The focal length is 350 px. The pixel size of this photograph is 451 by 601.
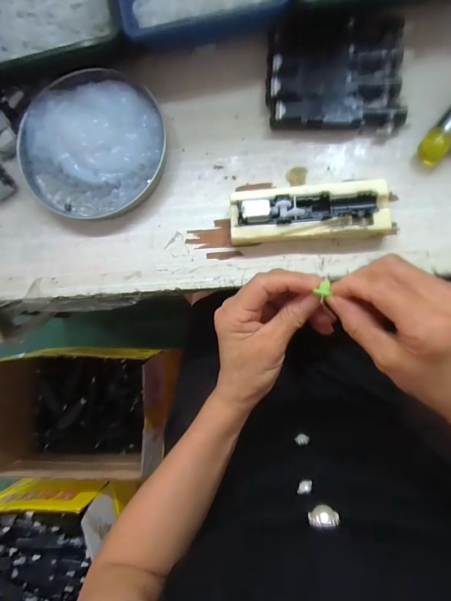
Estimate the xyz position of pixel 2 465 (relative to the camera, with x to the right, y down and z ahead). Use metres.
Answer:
(-0.436, 0.324, 0.679)

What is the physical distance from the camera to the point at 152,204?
0.354m

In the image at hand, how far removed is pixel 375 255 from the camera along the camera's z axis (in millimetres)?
322

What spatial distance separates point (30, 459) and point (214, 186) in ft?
2.336

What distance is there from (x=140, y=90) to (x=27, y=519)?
69.2cm

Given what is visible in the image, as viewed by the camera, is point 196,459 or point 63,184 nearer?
point 196,459

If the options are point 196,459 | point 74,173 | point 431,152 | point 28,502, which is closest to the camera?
point 196,459

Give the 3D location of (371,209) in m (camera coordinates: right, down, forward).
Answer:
(0.127, -0.079, 0.308)

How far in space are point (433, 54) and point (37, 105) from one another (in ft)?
1.237

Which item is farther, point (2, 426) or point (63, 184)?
point (2, 426)

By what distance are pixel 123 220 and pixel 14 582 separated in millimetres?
655

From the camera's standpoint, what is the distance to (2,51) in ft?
1.121

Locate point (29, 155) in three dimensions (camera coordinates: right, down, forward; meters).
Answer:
(-0.195, -0.144, 0.362)

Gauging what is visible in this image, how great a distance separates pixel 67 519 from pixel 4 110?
62.3cm

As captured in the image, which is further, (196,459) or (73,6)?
(73,6)

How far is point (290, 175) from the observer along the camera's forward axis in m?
0.340

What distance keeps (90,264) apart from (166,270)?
0.077 m

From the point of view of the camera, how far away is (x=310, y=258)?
329 millimetres

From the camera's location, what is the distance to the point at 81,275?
0.353 m

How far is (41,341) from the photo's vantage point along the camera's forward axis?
3.377 ft

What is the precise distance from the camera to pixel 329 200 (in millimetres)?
313

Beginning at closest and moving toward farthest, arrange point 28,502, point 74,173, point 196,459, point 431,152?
point 196,459, point 431,152, point 74,173, point 28,502

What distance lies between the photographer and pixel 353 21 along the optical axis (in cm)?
32.9
